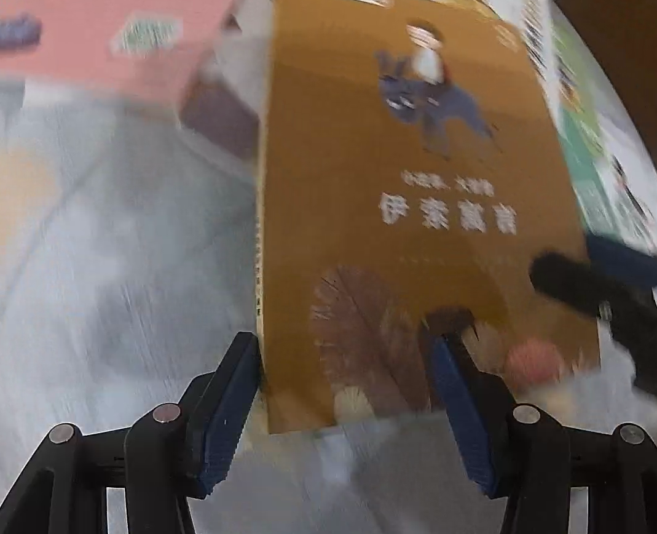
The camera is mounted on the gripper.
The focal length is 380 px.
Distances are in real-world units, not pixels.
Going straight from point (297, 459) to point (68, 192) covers 13.5 cm.
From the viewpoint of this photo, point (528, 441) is 6.4 cm away.
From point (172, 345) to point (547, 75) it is 28.2 cm.
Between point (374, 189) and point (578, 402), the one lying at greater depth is point (578, 402).
